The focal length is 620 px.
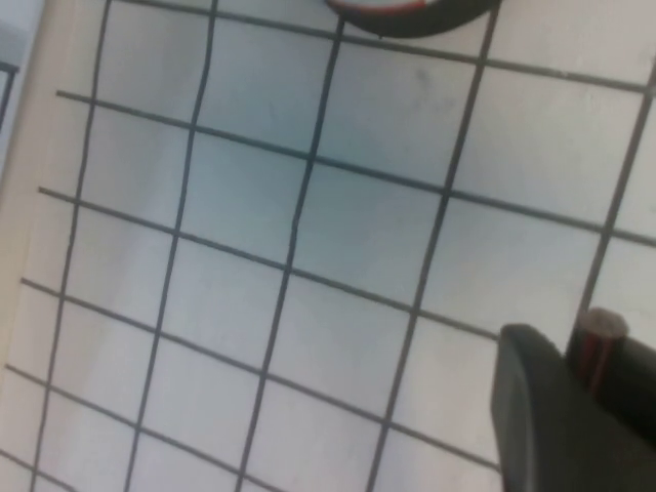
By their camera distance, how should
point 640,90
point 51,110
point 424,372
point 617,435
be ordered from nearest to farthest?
1. point 617,435
2. point 640,90
3. point 424,372
4. point 51,110

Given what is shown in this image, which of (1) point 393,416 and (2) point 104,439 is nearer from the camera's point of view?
(1) point 393,416

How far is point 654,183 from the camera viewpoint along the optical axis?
187 millimetres

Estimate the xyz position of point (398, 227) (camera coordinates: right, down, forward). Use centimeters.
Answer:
(2.8, -0.9, 21.9)

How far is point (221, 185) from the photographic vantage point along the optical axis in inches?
9.68

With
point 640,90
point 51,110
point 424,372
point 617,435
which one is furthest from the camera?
point 51,110

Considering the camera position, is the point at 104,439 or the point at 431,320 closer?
the point at 431,320

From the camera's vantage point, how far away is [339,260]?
8.98 inches

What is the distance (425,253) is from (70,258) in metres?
0.16

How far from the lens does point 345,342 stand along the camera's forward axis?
22.9 centimetres

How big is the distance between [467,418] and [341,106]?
118 mm

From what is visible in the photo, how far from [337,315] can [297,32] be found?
10.6 centimetres

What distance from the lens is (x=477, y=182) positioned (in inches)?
8.15

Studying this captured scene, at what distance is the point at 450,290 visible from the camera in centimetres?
21.3

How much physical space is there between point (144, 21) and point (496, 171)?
0.15 m

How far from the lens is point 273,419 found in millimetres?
243

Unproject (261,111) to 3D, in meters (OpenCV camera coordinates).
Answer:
(-0.022, -0.054, 0.237)

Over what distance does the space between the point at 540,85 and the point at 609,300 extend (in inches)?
2.79

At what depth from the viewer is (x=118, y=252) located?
0.878 ft

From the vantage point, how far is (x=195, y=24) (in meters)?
0.25

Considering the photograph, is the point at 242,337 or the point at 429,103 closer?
the point at 429,103

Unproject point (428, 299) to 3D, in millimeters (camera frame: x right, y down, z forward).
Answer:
(38, 16, 216)

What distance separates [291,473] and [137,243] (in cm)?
11.3
